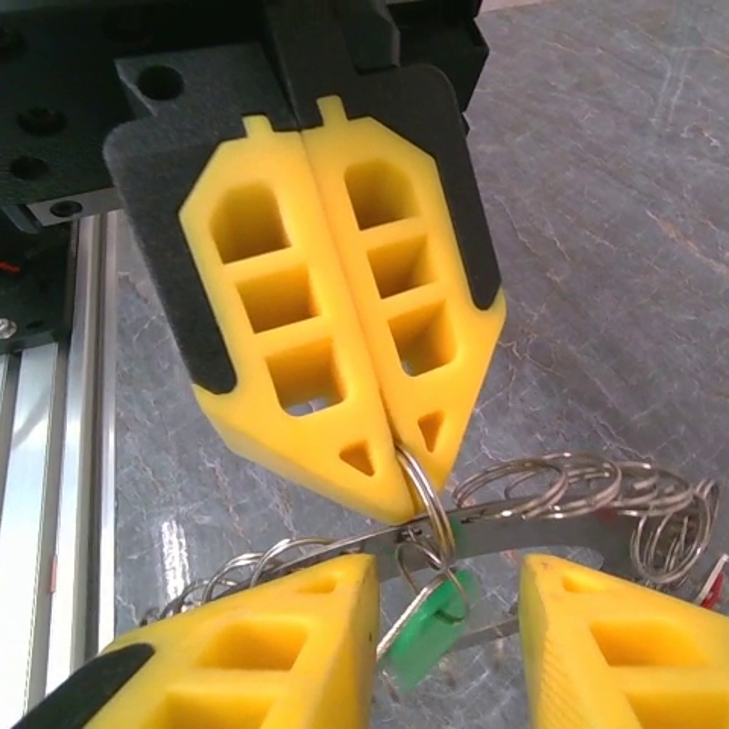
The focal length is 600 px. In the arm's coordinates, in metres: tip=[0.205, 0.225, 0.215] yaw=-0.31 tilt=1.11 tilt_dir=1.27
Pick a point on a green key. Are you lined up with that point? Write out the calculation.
Green key: at (429, 620)
Where the gripper would land if lowered vertically: (452, 615)
Gap right in the image ~ -0.005 m
Gap up in the image ~ 0.000 m
Image right, in the arm's axes = (cos(yaw), sin(yaw)) = (cos(-0.31), sin(-0.31)) = (0.952, -0.305)
Image up, in the arm's axes = (-sin(yaw), cos(yaw)) = (0.305, 0.952)
Move = gap right * image right + gap up * image up = -0.005 * (0.952, -0.305) + 0.000 * (0.305, 0.952) = (-0.005, 0.002) m
Goal = tip + move = (0.205, 0.225) + (-0.005, 0.002) = (0.200, 0.227) m
Distance to move = sqrt((-0.005)**2 + 0.002**2) = 0.005 m
Lined up (within 0.02 m)? 0.005 < 0.02, so yes
